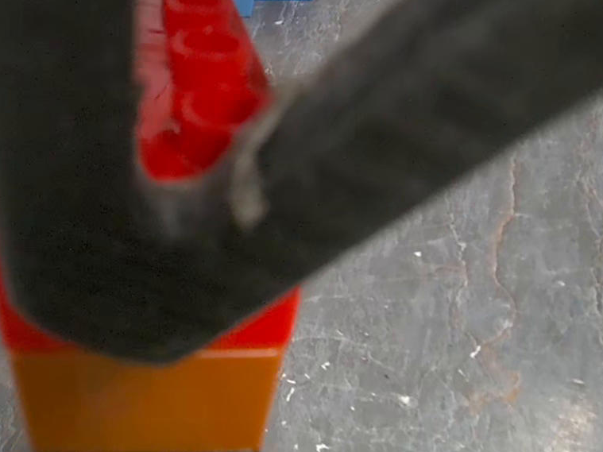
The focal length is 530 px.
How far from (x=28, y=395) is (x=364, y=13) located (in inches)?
13.96

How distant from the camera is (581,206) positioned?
0.313 metres

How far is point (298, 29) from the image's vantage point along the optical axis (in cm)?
36.5

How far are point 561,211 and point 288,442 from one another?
0.568 ft

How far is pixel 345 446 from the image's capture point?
247mm

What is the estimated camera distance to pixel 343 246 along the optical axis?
0.042 m

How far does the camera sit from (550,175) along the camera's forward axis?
32.1 cm

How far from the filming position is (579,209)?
313 mm

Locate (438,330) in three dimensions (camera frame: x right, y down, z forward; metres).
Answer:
(0.059, 0.046, 0.277)

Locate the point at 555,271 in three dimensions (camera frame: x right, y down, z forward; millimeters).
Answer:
(112, 21, 296)

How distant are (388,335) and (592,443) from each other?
8.4 cm

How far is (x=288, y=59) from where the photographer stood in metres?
0.353

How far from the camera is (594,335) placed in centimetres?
28.2

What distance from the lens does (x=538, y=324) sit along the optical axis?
0.282 m

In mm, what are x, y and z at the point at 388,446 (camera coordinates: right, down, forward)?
(34, 90, 250)
